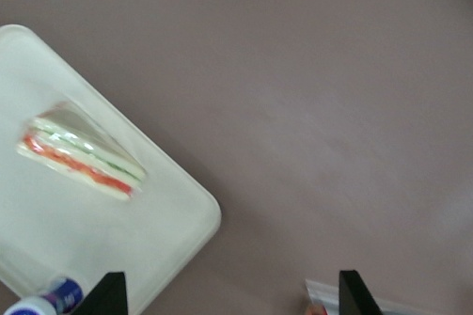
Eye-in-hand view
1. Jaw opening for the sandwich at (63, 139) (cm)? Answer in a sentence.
The real-world width of the sandwich at (63, 139) is close to 7.5 cm.
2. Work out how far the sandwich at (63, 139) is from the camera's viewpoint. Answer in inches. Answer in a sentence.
The sandwich at (63, 139) has a depth from the camera of 16.5 in.
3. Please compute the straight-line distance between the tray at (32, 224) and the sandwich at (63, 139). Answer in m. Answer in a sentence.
The 3D distance between the tray at (32, 224) and the sandwich at (63, 139) comes to 0.143 m.
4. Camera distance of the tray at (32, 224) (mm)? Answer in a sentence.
In camera coordinates, the tray at (32, 224) has a depth of 474 mm.
